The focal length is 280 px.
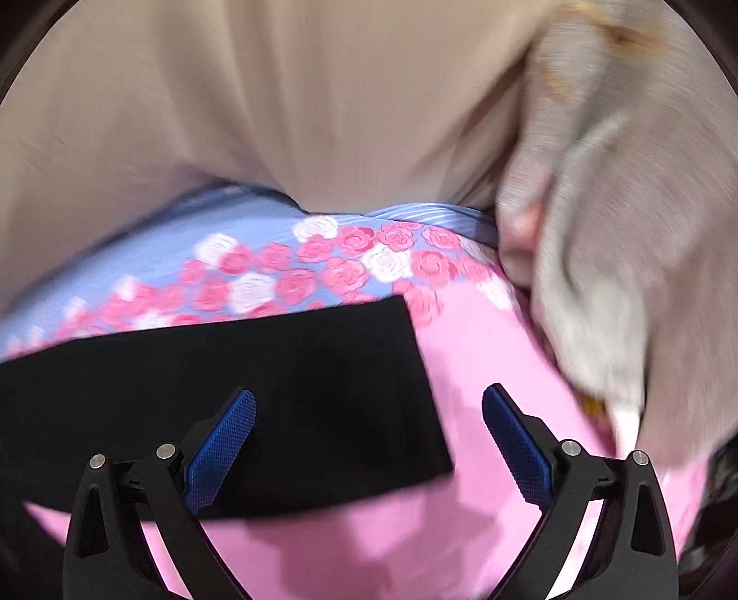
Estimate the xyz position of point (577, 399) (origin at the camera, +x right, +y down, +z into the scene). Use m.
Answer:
(0.136, 0.058, 0.146)

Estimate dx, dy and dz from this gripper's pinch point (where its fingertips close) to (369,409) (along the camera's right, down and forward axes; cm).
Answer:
(-0.2, 1.4, 1.3)

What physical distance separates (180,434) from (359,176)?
214 millimetres

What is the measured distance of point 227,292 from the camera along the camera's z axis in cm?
18.5

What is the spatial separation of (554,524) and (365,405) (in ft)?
0.37

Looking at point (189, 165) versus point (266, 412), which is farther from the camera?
point (189, 165)

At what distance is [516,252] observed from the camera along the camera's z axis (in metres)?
0.20

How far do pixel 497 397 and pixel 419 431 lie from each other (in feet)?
0.17

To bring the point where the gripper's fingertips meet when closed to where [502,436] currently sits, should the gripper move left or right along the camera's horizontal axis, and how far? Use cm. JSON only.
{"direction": "right", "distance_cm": 4.8}

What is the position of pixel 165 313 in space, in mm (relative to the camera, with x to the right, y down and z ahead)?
(-151, 1, 170)

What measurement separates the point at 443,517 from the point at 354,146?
9.19 inches

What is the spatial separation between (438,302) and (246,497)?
0.16 meters

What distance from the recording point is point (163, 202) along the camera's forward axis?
0.683ft

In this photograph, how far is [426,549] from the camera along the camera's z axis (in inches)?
3.82

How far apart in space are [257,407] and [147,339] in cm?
10.2

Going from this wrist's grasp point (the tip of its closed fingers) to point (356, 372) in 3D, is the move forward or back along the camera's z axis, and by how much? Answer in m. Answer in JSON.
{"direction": "forward", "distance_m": 0.026}

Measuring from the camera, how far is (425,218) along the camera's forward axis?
0.768 feet

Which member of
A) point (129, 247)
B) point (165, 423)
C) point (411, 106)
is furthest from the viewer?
point (129, 247)

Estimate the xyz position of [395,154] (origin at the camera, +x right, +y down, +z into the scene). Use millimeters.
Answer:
(18, -119, 194)

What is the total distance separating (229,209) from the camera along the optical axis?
0.23 meters

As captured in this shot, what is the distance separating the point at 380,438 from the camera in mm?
133

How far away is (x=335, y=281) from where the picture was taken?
194 millimetres

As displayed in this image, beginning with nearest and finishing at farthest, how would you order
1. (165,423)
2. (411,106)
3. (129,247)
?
(165,423)
(411,106)
(129,247)

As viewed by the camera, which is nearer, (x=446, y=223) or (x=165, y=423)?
(x=165, y=423)

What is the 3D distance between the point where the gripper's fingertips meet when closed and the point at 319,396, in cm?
3.4

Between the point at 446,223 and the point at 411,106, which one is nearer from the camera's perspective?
the point at 411,106

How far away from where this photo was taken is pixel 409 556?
3.74 inches
